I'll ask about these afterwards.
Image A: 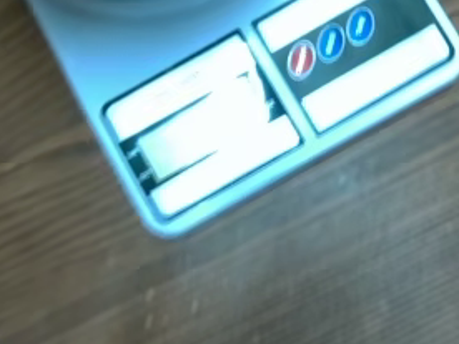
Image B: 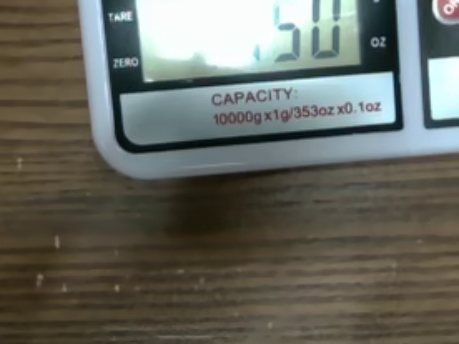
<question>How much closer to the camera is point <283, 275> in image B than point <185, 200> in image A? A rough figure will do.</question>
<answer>0.08 metres</answer>
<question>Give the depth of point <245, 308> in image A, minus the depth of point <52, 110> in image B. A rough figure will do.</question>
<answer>0.09 metres</answer>
